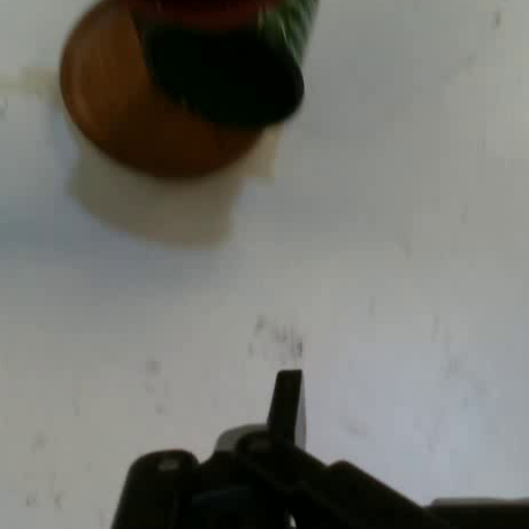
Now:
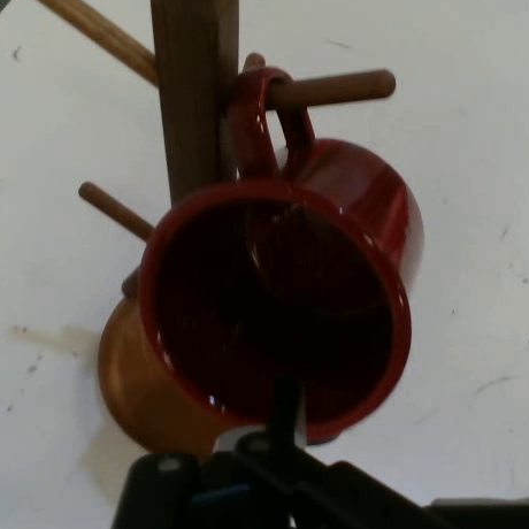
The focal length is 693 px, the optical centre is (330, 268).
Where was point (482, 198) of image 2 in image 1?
out of view
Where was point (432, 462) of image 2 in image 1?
[404, 147]
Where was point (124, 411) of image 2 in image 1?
[96, 132]
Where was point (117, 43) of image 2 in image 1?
out of view
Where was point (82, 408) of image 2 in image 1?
[57, 141]
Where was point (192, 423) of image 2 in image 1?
[165, 137]
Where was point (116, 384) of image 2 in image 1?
[83, 110]
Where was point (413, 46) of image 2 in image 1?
out of view
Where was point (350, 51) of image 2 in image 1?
out of view
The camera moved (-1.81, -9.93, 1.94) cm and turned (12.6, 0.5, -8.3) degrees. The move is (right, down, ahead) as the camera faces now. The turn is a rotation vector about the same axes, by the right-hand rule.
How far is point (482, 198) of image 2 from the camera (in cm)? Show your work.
Match in image 1: out of view, so can't triangulate
Depth ≈ 58.2 cm
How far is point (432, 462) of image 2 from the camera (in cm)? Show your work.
Match in image 1: (404, 147)
Lens distortion: small
Without the rotation = (404, 147) rotated by (-12.6, -0.5, 8.3) degrees = (403, 311)
Disparity in y = 311 - 462 = -151 px
Pixels from centre = 311 - 268 = 43 px
Depth = (focal length * move down - pixels from centre * move ahead) / disparity = (693 * (-9.93) - 43 * 1.94) / (-151) = (-6881.49 - 83.42) / (-151) = -6964.91 / (-151) = 46.1 cm
